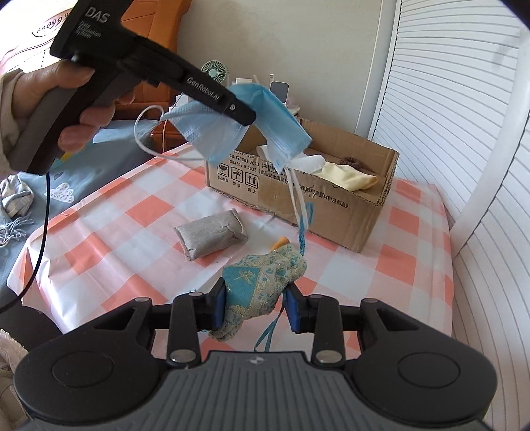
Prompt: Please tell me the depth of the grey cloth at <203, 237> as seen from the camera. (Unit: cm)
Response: Approximately 27.5 cm.

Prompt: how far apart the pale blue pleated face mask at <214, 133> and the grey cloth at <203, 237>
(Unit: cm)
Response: Approximately 11.8 cm.

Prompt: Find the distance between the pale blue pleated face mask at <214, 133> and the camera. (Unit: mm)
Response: Approximately 209 mm.

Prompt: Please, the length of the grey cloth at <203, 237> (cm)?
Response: Approximately 7.6 cm.

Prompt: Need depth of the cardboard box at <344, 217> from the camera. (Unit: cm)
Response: Approximately 27.1 cm.

